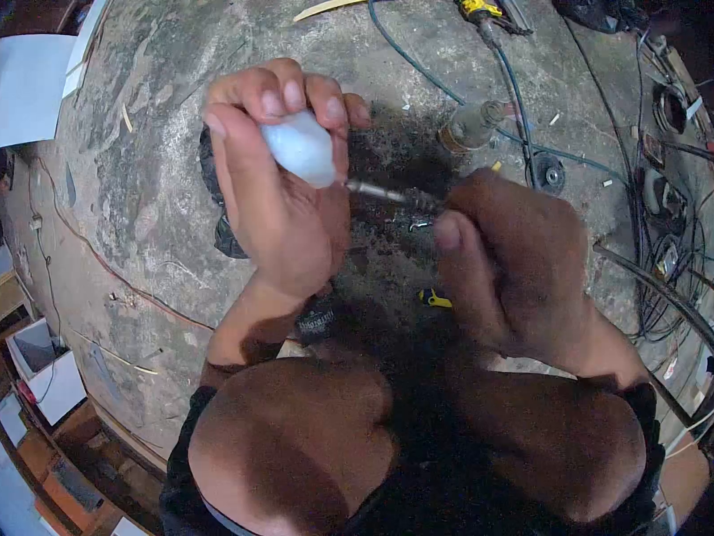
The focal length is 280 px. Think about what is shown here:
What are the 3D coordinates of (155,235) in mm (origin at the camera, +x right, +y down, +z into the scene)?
(-475, -81, 518)

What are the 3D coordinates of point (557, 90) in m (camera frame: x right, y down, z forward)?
(0.390, -0.339, 0.333)

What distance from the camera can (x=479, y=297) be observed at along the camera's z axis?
108 millimetres

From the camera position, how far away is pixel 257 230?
4.35 inches

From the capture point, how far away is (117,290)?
22.34 inches

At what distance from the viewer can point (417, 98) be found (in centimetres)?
38.9

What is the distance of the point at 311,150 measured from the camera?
104 mm

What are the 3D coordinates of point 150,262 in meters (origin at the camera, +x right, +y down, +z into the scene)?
(-0.507, -0.017, 0.537)

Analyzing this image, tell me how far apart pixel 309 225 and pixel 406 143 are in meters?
0.362

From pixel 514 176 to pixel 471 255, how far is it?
0.411m

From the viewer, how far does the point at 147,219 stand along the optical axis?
504mm

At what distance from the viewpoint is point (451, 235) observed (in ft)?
0.341

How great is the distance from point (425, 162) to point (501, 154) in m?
0.141

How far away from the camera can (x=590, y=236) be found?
1.334 ft

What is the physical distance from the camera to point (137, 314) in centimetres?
58.6
